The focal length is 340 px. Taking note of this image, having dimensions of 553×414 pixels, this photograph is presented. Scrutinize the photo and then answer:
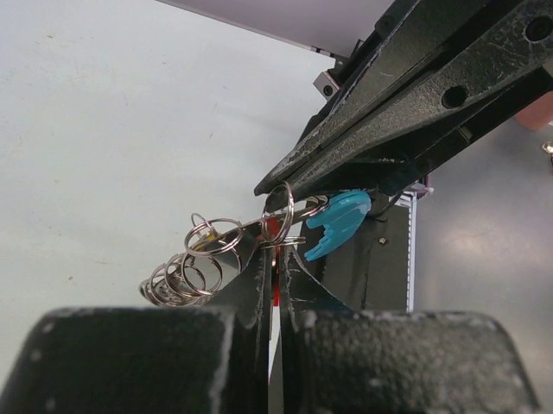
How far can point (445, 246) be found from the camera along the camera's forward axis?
1.642 ft

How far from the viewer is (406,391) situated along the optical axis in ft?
0.098

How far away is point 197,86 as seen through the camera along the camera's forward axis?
0.560 m

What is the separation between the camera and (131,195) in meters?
0.445

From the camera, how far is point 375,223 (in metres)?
0.491

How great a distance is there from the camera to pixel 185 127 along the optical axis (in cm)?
51.6

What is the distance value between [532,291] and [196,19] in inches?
29.02

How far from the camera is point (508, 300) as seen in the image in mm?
477

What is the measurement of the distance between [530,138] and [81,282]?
31.86 inches

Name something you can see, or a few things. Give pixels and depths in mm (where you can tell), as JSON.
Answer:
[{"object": "red-headed key", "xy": [273, 228], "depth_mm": 146}, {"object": "keyring", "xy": [206, 248]}]

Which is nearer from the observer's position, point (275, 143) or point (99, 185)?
point (99, 185)

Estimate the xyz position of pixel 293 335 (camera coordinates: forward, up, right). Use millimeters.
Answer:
(44, -16, 2)

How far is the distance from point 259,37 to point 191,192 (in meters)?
0.376

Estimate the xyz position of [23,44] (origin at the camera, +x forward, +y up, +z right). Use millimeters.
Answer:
(531, 262, -405)

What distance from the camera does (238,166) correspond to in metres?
0.500

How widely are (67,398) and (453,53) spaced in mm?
140

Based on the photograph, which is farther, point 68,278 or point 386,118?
point 68,278

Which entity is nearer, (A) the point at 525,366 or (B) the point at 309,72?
(A) the point at 525,366
